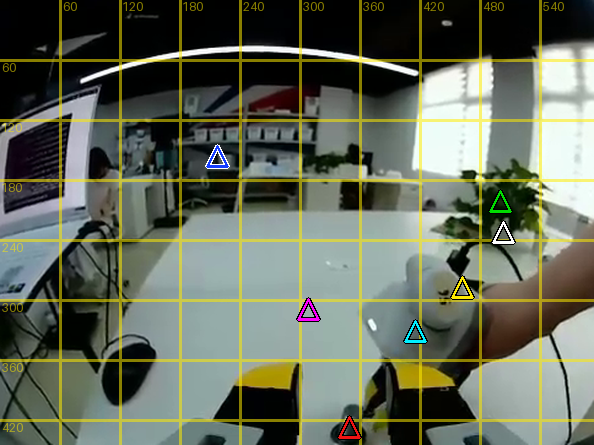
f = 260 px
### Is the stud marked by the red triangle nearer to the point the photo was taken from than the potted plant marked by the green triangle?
yes

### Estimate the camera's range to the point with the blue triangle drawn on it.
approximately 519.0 cm

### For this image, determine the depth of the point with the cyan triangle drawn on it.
approximately 13.0 cm

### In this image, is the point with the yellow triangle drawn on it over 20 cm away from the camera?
no

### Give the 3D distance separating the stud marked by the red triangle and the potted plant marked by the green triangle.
approximately 89.9 cm

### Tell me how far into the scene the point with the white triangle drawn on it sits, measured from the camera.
approximately 74.3 cm

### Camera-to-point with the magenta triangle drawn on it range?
approximately 44.5 cm

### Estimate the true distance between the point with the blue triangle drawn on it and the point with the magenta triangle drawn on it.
approximately 527.6 cm

